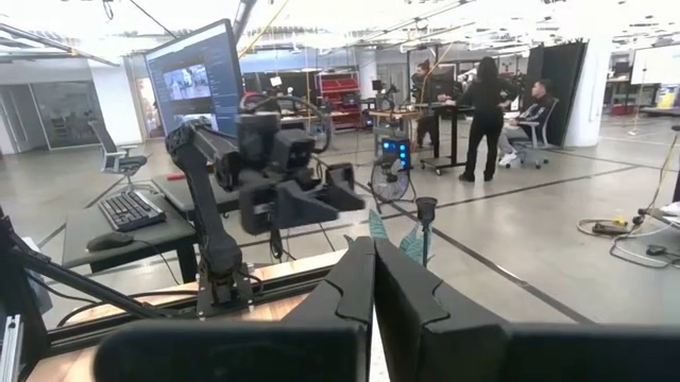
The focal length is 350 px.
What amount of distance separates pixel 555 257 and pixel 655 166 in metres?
3.12

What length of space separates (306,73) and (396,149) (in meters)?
2.06

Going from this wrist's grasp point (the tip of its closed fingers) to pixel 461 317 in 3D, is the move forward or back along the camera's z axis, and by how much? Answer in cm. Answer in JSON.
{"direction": "back", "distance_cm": 5.0}

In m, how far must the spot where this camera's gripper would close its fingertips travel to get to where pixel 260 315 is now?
0.73

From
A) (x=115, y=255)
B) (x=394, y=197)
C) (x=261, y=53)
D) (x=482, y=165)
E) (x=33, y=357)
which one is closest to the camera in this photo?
(x=33, y=357)

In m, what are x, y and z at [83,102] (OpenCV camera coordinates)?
(-3.905, -1.370, 5.190)

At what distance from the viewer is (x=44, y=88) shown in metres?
5.06

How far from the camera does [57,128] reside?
521.3 cm

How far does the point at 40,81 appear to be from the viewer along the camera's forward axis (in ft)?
16.50

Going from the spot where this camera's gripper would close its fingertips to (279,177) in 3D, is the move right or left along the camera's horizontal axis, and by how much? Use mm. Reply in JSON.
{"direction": "left", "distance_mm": 86}

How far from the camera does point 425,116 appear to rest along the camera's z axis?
4.93 metres

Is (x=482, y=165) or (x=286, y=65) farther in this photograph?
(x=286, y=65)

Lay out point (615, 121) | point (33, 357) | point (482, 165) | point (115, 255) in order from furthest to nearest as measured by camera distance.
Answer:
point (615, 121), point (482, 165), point (115, 255), point (33, 357)

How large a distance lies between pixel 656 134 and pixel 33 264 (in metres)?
7.73

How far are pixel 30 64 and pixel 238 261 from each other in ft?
20.64

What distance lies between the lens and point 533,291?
2188mm

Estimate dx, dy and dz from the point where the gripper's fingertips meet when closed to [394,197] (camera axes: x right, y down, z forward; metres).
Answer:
(0.621, 0.046, 3.896)

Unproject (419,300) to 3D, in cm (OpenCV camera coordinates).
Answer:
(1.5, 2.1, 6.5)

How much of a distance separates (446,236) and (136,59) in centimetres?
501.1

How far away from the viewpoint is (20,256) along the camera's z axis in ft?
2.05

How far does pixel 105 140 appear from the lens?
408.6cm

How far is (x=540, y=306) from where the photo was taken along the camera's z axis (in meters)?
2.05

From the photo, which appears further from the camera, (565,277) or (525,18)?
(525,18)

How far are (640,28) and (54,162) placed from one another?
8.98m

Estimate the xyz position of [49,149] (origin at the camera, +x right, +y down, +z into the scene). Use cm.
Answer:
(-463.5, -69.1, 543.9)

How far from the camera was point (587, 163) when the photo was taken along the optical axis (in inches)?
187.78

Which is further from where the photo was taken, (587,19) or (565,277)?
(587,19)
